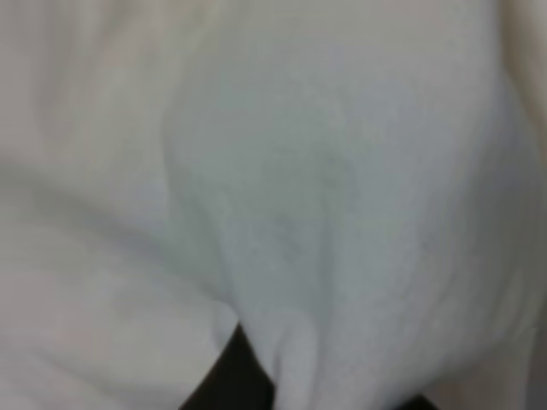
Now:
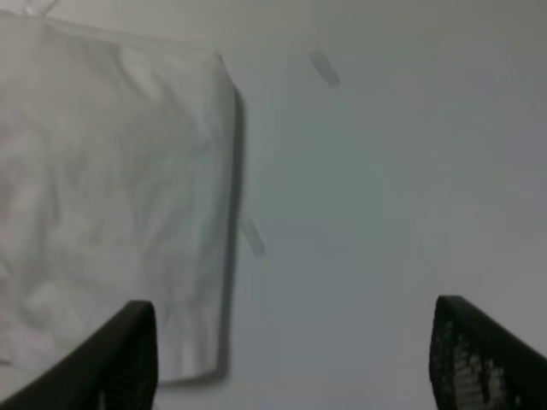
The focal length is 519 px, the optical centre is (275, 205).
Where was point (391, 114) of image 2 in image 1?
out of view
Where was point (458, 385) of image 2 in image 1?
on the gripper
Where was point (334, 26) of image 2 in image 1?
out of view
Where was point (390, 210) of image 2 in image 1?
out of view
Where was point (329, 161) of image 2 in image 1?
out of view
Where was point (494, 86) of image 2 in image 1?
out of view
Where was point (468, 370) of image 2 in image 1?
on the gripper
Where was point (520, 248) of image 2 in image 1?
out of view
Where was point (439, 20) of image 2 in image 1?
out of view
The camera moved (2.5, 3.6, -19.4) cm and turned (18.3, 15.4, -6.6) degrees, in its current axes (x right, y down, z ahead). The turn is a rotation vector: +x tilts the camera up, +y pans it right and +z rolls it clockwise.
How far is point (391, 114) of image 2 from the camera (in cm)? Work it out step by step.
Match in image 1: out of view, so can't triangulate
Depth by eye ≈ 41.4 cm
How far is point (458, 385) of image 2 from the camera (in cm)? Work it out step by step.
Match in image 1: it moves with the camera, so can't triangulate
Depth by eye ≈ 11.3 cm
